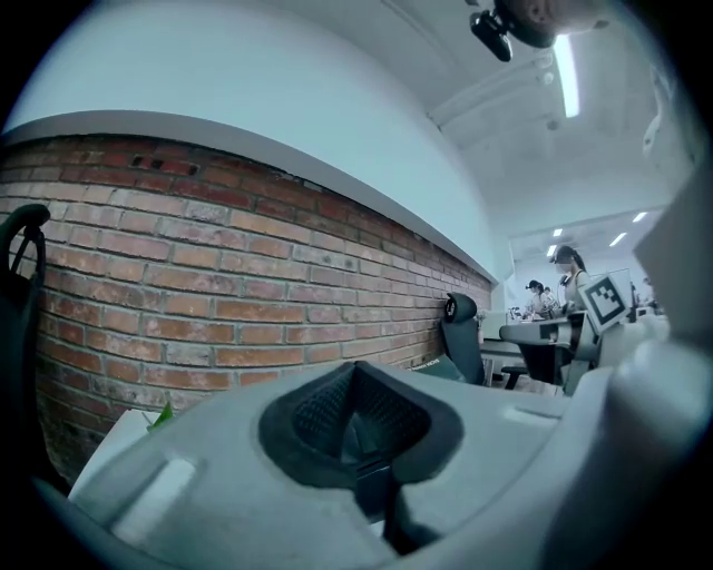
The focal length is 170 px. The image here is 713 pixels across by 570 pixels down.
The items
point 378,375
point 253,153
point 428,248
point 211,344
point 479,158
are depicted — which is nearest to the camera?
point 378,375

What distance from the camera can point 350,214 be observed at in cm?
59.8

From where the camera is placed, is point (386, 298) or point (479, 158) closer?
point (386, 298)

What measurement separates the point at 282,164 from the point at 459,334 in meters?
1.108

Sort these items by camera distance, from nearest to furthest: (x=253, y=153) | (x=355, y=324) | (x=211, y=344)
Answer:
(x=211, y=344) < (x=253, y=153) < (x=355, y=324)

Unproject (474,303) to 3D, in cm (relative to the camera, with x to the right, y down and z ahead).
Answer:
(77.7, 14.1, 96.5)

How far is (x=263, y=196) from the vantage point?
413 mm

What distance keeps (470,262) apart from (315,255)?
121.7cm

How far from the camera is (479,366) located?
85.8 cm

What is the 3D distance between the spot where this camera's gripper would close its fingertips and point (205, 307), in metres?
0.407

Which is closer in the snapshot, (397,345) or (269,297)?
(269,297)

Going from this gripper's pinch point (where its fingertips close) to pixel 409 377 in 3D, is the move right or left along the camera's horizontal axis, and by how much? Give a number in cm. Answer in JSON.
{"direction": "right", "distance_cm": 2.2}

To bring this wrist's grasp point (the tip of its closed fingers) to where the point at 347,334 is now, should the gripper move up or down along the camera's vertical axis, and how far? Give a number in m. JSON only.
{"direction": "down", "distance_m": 0.121}

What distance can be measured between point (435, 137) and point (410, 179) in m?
0.800

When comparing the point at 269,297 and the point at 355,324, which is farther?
the point at 355,324

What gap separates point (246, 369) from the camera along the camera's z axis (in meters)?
0.347

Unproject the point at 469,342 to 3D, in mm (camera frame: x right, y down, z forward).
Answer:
(703, 374, 888)

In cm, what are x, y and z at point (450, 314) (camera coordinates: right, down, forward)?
(59.1, 20.3, 95.2)

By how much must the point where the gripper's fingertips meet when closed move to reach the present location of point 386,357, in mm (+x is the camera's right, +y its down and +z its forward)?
(115, 253, 526)

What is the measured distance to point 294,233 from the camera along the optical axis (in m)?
0.466

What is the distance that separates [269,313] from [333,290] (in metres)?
0.206

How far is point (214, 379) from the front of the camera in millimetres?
295

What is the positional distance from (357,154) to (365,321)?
0.558m

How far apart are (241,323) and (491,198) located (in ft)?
9.920

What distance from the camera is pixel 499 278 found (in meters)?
1.880

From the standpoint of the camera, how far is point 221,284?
338 millimetres

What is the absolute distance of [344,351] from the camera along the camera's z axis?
0.526m
